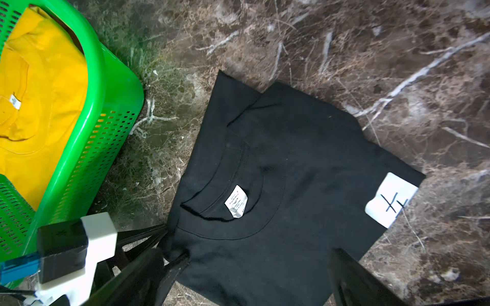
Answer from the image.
The side-to-side move that centers the gripper on the green basket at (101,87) is 13.3cm to the left.
From the fingertips, the distance to the yellow t-shirt at (44,87) comes to 33.6cm.
In the wrist view, the vertical jog that puts the tool tip in line with the green basket is 7.1cm up.
The lateral shift required before the jaws line up with the black t-shirt at (291,164) is 5.6cm to the right.
Depth-wise, along the approach, the white marked tag lies in front of the fingers by 7.7cm.
The side offset from the fingertips to the white marked tag works out to 15.2cm to the right.
The forward offset of the black t-shirt at (291,164) from the gripper's fingertips along the gripper's pointing direction is 11.4cm.
The gripper's remaining advance to be level with the green basket is 10.6cm.
